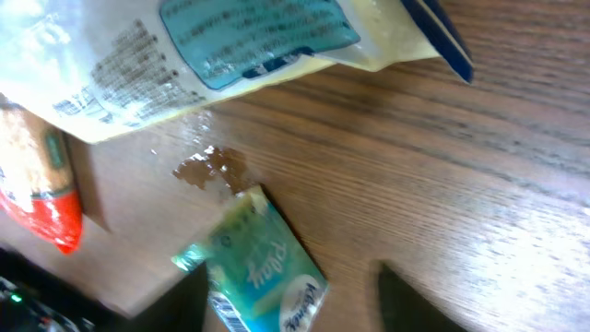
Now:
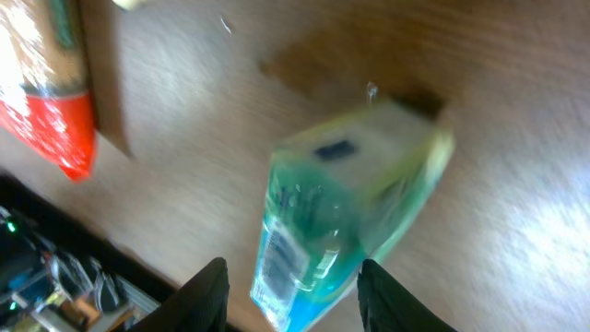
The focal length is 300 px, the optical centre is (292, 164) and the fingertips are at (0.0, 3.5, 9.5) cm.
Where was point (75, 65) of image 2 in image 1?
[65, 176]
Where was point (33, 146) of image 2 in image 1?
[37, 232]
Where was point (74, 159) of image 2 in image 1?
[66, 237]
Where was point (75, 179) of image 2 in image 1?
[67, 252]
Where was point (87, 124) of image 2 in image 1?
[75, 212]
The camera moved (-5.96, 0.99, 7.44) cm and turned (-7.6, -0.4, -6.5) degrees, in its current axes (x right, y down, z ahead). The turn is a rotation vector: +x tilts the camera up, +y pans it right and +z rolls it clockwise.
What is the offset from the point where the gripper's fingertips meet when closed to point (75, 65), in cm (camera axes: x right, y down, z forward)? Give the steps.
In image 1: (65, 176)
Lens distortion: small
Without the rotation = (65, 176) rotated by (7.6, 0.4, 6.5) degrees = (69, 110)
Disparity in y = 110 - 65 = 45 px
Pixels from centre = 110 - 164 = -54 px
Depth = (focal length * move down - pixels from centre * move ahead) / disparity = (300 * 0.99 - (-54) * 7.44) / 45 = (297 - (-401.76)) / 45 = 698.76 / 45 = 15.5 cm
Right of the camera ≈ -11.4 cm
Down from the camera ≈ -5.2 cm
Offset = (right, down, depth) - fingertips = (-11.4, -5.2, 15.5) - (0.0, 3.5, 9.5) = (-11.4, -8.7, 6.0) cm
Between the fingers? no
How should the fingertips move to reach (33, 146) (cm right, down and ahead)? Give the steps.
In image 1: (37, 232)
Lens distortion: small
Without the rotation = (37, 232) rotated by (7.6, 0.4, 6.5) degrees = (41, 163)
Disparity in y = 163 - 146 = 17 px
Pixels from centre = 163 - 164 = -1 px
Depth = (focal length * move down - pixels from centre * move ahead) / disparity = (300 * 0.99 - (-1) * 7.44) / 17 = (297 - (-7.44)) / 17 = 304.44 / 17 = 17.9 cm
Right of the camera = (x - centre x) * depth / focal length = (33 - 292) * 17.9 / 300 = -15.5 cm
Down from the camera = (y - centre y) * depth / focal length = (146 - 164) * 17.9 / 300 = -1.1 cm
Offset = (right, down, depth) - fingertips = (-15.5, -1.1, 17.9) - (0.0, 3.5, 9.5) = (-15.5, -4.6, 8.4) cm
Between the fingers? no
